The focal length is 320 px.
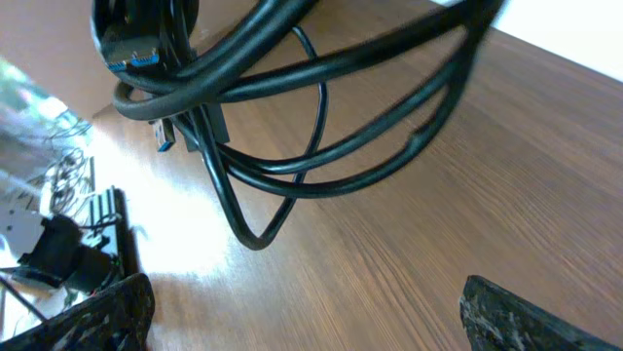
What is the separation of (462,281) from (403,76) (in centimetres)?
35.8

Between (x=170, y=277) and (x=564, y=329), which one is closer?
(x=564, y=329)

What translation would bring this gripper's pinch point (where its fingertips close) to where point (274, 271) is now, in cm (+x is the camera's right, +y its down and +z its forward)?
(-4.8, 9.8, 34.1)

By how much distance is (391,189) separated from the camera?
0.44 metres

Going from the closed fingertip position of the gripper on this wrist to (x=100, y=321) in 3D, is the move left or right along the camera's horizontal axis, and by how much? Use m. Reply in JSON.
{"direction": "left", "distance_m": 0.048}

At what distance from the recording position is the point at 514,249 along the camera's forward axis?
35.3 centimetres

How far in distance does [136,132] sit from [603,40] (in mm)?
868

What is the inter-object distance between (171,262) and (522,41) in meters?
0.67

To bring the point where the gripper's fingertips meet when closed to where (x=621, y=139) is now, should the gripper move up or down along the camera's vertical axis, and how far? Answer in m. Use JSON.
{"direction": "up", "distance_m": 0.077}

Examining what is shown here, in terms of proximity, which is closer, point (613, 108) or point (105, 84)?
point (613, 108)

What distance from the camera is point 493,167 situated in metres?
0.41

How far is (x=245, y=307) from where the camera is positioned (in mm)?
421

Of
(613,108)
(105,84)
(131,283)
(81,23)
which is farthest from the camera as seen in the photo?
(105,84)

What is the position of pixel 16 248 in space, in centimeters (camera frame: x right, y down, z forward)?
(-33.4, 8.4, 35.8)

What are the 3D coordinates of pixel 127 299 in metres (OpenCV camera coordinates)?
(-0.047, 0.033, 0.082)

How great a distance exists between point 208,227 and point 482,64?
52.1 centimetres

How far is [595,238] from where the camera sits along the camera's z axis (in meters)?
0.33

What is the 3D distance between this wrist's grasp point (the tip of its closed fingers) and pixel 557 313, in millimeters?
343

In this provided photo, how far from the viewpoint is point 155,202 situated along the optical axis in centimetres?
59.5

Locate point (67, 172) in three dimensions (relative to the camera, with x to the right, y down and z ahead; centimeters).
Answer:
(-213.9, -2.4, 277.6)

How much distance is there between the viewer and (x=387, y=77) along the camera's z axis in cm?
57.0

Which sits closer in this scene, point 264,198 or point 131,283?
point 131,283

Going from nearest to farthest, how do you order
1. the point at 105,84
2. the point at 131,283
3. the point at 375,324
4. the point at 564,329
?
1. the point at 564,329
2. the point at 131,283
3. the point at 375,324
4. the point at 105,84

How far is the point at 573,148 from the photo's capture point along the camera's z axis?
391 mm

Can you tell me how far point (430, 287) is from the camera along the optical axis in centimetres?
36.1

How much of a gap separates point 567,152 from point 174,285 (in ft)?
1.86

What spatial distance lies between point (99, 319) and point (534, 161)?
472mm
